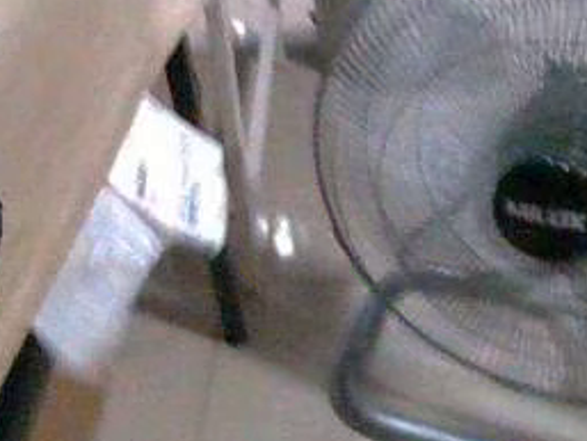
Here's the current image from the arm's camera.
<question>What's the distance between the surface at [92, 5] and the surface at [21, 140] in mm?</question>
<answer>84 mm.</answer>
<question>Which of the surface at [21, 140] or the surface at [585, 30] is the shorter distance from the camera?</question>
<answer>The surface at [21, 140].</answer>
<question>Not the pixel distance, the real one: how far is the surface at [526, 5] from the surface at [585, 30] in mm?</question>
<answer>47 mm.</answer>
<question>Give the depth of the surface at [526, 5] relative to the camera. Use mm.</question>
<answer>703 mm.</answer>
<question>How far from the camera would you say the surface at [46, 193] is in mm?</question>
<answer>298 mm.</answer>
